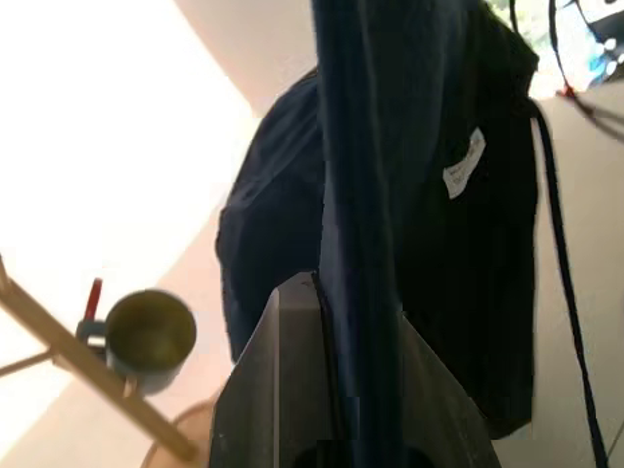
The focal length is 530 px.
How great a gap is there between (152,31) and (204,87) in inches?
4.75

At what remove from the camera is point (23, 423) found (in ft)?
2.358

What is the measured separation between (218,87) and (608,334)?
723 mm

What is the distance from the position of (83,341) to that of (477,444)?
18.16 inches

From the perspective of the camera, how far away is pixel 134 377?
1.542ft

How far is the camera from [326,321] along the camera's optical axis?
0.251 ft

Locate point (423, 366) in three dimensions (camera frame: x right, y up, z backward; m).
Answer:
(0.015, -0.018, -0.070)

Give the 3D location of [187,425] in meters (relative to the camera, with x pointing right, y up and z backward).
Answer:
(-0.135, -0.208, -0.557)

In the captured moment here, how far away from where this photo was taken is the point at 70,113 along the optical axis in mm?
763

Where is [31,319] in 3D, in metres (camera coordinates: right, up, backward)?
(-0.241, -0.074, -0.435)

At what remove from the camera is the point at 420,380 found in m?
0.069

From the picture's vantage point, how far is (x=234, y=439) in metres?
0.062

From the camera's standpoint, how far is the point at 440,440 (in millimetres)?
64

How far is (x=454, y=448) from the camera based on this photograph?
64mm

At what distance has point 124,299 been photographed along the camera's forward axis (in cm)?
47.2
